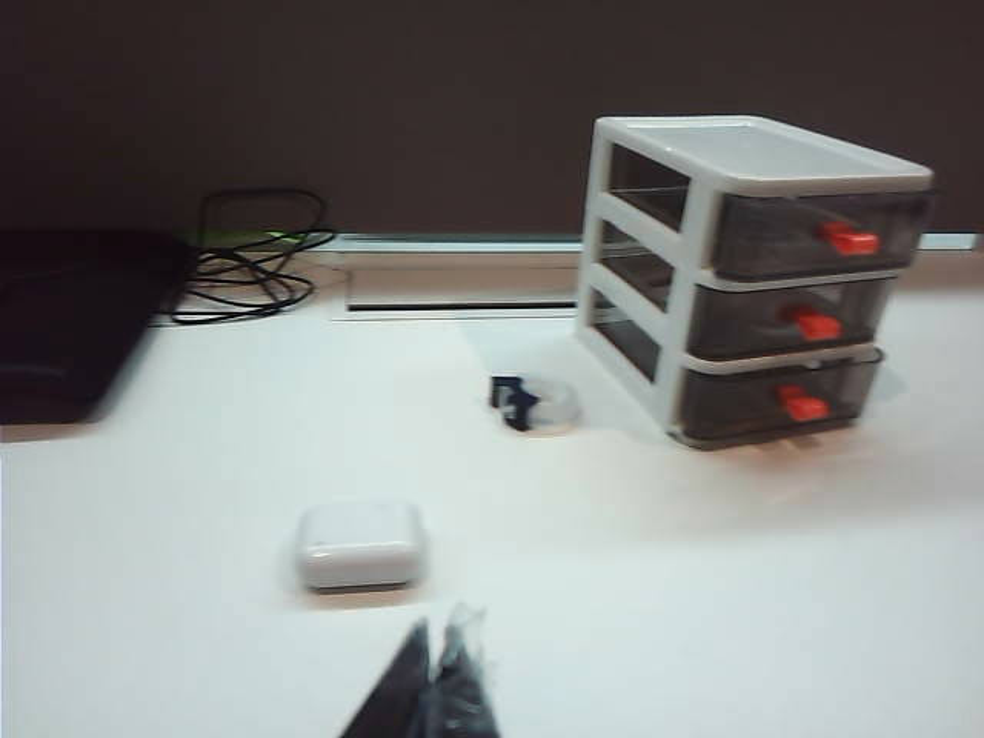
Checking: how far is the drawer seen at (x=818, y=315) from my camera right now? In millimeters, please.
394 mm
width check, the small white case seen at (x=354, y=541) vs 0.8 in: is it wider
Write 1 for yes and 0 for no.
1
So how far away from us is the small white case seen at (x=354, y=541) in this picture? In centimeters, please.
30.3 cm
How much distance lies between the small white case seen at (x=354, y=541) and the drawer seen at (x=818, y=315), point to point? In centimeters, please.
27.9 cm
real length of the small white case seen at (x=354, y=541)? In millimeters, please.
55 mm
